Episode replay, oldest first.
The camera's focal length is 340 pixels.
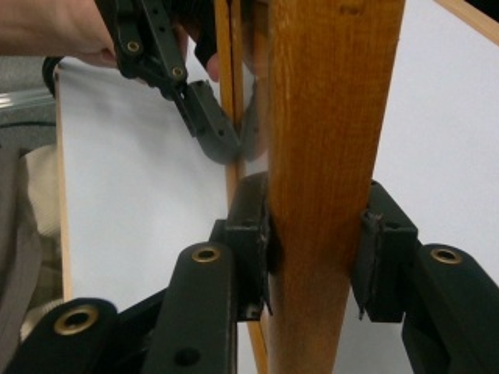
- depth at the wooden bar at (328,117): 64 mm
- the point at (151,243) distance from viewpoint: 239 mm
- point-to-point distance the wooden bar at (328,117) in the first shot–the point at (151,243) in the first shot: 201 mm
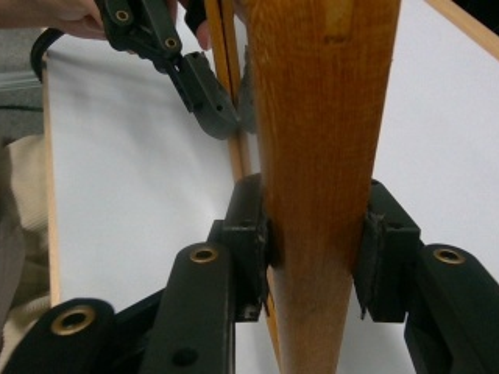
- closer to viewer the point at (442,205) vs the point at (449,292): the point at (449,292)
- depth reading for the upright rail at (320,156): 65 mm
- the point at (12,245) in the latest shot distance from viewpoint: 306 mm
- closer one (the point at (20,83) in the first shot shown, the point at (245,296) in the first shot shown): the point at (245,296) in the first shot shown
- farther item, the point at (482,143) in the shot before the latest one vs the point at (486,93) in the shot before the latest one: the point at (486,93) in the shot before the latest one
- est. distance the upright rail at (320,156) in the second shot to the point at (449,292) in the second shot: 34 mm
